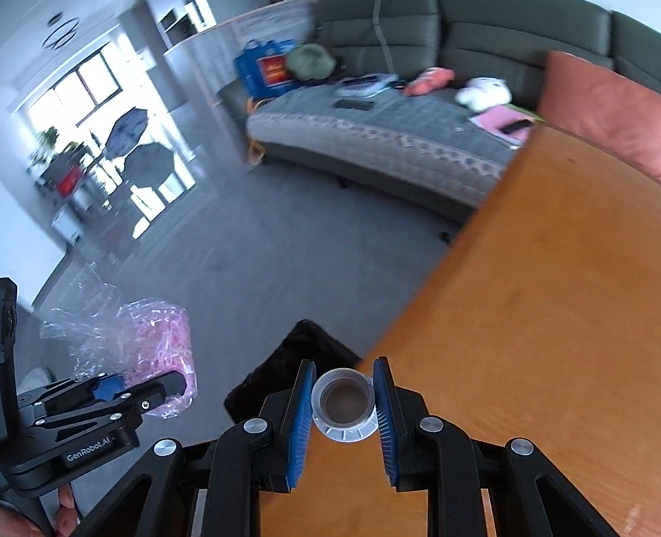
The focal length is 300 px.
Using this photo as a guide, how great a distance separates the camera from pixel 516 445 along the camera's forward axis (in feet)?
0.18

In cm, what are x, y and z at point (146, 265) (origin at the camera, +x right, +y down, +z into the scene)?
(-114.1, -4.1, 161.2)

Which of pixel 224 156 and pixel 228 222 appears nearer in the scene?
pixel 228 222

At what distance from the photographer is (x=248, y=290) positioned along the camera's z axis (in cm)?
122.5

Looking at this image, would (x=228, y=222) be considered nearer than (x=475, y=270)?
No

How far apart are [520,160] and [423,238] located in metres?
0.85

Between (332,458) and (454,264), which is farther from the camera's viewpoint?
(454,264)

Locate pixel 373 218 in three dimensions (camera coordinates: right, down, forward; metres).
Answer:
(0.185, -0.217, 1.277)

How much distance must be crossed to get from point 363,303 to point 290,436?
3.216 ft

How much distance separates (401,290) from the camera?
1.03 m

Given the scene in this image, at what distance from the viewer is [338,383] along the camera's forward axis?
10.9 centimetres

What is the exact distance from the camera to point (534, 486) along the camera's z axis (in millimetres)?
41

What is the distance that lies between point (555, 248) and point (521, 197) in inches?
2.94

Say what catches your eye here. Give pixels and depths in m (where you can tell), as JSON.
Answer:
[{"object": "small clear plastic cup", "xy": [344, 405]}, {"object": "black trash bag", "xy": [292, 361]}, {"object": "plastic bag", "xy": [150, 337]}, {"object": "grey sofa", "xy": [394, 131], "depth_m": 0.884}]

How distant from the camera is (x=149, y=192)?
7.706ft

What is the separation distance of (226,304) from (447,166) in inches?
38.72

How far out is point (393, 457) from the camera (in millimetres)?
65

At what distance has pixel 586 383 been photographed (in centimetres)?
15.0
